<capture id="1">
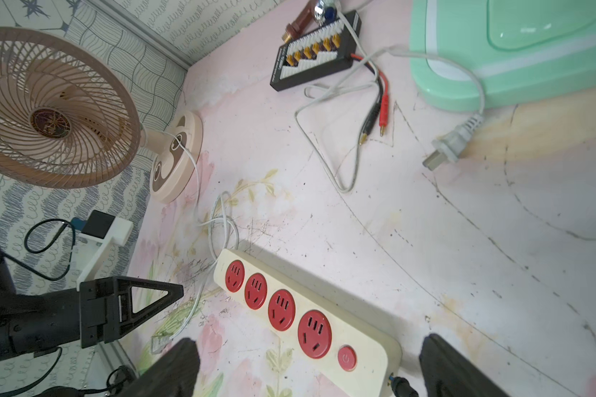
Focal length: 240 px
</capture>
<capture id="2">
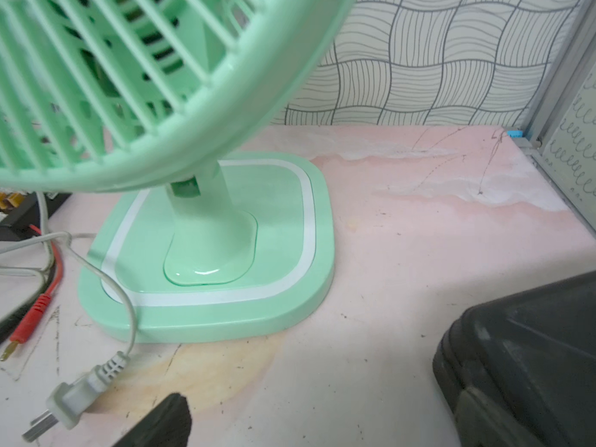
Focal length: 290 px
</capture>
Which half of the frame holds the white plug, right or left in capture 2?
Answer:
left
